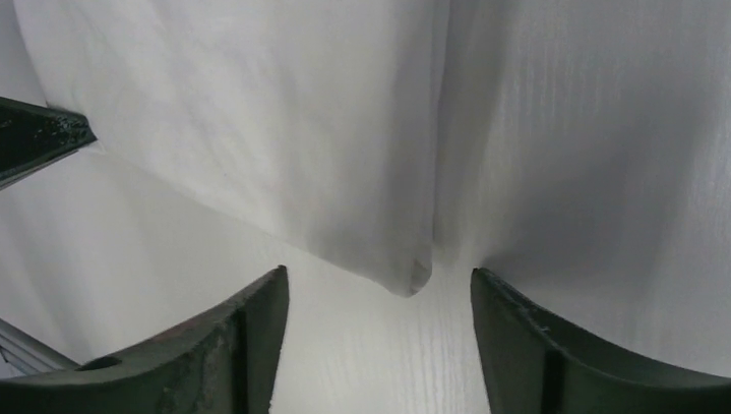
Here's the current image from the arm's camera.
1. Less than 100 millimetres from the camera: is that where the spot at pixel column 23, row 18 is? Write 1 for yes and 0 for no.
0
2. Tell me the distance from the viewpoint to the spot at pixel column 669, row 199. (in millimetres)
105 millimetres.
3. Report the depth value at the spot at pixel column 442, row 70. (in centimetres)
12.7 centimetres.
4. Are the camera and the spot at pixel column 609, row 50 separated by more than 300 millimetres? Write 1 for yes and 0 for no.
0
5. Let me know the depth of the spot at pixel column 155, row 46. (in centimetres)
19.2 centimetres.
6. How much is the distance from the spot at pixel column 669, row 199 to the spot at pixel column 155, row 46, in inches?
7.8 inches.
